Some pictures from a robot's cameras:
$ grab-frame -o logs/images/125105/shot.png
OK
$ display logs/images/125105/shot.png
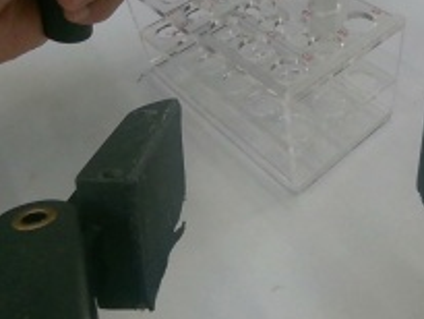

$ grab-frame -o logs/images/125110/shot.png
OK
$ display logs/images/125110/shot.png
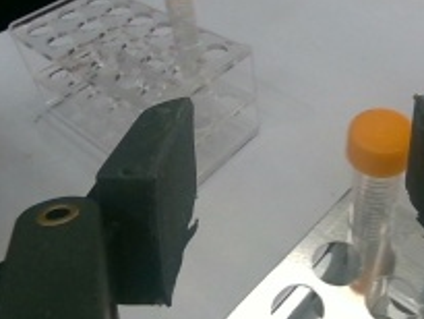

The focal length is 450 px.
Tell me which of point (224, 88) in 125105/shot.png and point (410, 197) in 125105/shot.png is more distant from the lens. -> point (224, 88) in 125105/shot.png
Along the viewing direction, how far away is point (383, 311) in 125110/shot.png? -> around 149 millimeters
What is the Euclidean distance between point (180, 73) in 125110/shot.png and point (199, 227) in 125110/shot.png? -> around 92 millimeters
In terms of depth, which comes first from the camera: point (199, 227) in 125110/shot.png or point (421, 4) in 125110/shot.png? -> point (199, 227) in 125110/shot.png
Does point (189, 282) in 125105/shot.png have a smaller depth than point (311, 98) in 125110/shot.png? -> yes
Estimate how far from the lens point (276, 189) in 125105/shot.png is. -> around 247 millimeters
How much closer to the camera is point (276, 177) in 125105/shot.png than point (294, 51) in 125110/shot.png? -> 134 millimeters
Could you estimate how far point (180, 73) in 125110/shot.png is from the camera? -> around 268 millimeters
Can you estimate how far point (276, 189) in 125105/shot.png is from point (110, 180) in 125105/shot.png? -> around 180 millimeters
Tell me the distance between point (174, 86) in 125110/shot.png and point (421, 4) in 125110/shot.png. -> around 293 millimeters
